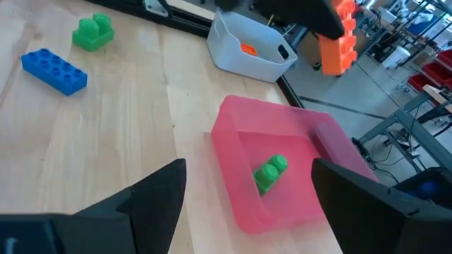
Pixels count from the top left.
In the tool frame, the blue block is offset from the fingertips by 0.215 m left, 0.026 m up and 0.177 m forward.
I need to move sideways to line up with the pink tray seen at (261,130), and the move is 0.050 m right.
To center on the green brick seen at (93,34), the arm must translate left.
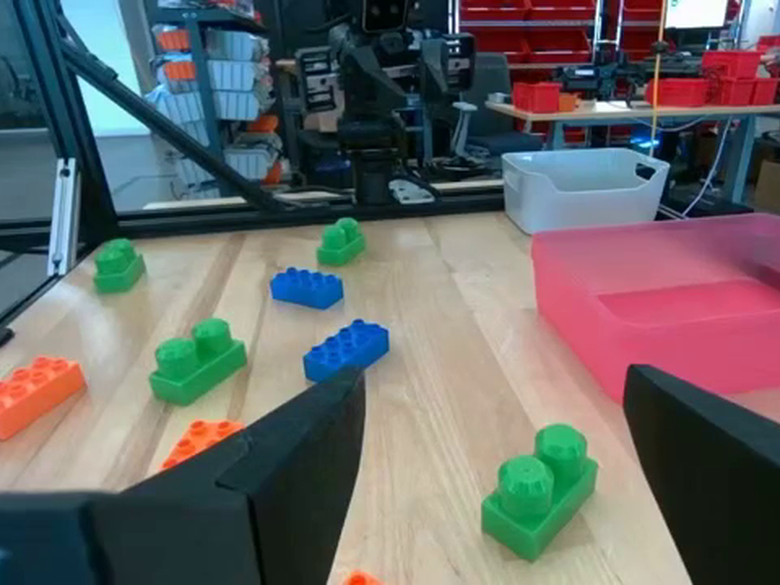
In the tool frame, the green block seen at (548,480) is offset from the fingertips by 0.037 m right, 0.107 m down and 0.099 m forward.
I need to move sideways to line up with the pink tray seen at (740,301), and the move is 0.258 m right.
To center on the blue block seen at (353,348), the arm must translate left.
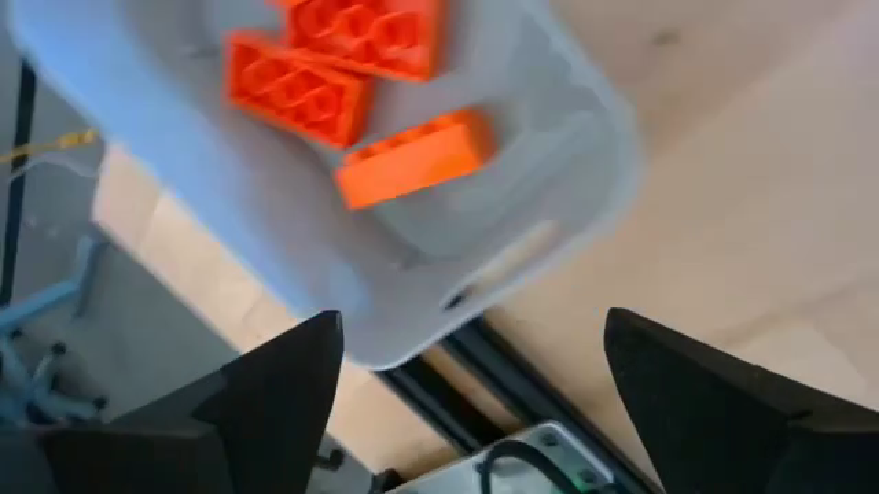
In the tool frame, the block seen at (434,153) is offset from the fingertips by 0.014 m left, 0.031 m up and 0.087 m forward.
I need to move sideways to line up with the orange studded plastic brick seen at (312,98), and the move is 0.067 m left.
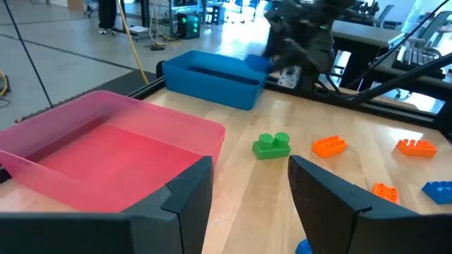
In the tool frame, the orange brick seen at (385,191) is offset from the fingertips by 0.229 m right, 0.152 m down and 0.196 m forward.
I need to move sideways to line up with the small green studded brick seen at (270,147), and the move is 0.065 m right.
